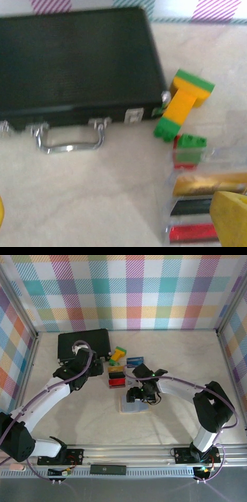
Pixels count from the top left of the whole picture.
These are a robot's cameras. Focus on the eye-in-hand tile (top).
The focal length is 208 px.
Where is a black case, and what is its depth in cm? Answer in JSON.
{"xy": [66, 62], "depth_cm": 31.1}
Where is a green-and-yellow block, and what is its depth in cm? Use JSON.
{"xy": [184, 101], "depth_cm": 32.0}
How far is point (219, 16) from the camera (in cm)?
44.3
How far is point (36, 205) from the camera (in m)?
0.291
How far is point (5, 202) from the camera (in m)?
0.293
